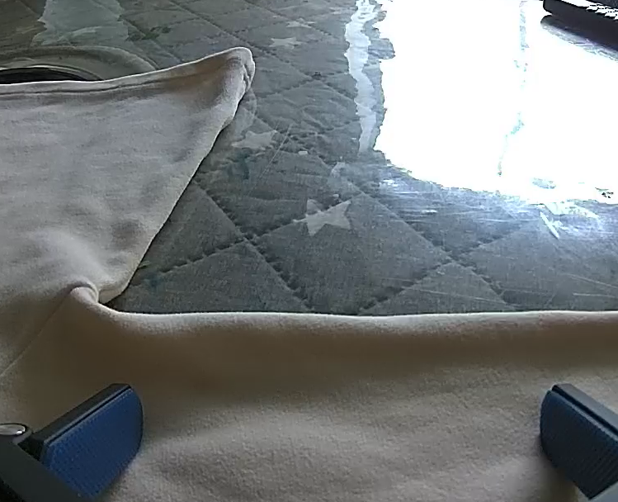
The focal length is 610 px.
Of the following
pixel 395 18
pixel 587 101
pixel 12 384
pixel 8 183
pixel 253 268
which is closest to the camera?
pixel 12 384

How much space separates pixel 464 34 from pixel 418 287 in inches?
11.35

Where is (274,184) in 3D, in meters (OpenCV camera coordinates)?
(-0.015, -0.028, 0.257)

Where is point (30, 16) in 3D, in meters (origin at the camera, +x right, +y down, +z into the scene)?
(-0.269, -0.223, 0.519)

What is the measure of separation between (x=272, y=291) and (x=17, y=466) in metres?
0.13

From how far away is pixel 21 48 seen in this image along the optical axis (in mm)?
436

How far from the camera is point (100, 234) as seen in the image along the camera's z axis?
22.2 centimetres

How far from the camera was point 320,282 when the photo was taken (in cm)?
20.6

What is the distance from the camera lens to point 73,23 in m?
0.48

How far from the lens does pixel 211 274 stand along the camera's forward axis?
210 millimetres

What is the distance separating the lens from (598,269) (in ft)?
0.68

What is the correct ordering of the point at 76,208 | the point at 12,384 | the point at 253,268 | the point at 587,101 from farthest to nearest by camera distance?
1. the point at 587,101
2. the point at 76,208
3. the point at 253,268
4. the point at 12,384

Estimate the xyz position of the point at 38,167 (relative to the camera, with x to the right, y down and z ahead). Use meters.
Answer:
(-0.132, -0.040, 0.278)

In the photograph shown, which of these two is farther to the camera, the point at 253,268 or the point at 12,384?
the point at 253,268

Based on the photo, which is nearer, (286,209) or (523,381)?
(523,381)

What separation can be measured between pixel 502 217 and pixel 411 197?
38mm

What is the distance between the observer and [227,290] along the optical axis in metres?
0.20

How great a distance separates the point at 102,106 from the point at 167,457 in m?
0.24

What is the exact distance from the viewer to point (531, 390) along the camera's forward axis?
6.50 inches

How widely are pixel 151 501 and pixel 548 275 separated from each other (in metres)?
0.15

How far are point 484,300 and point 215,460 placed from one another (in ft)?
0.33

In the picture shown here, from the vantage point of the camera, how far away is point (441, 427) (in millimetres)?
157

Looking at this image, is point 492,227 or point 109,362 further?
point 492,227
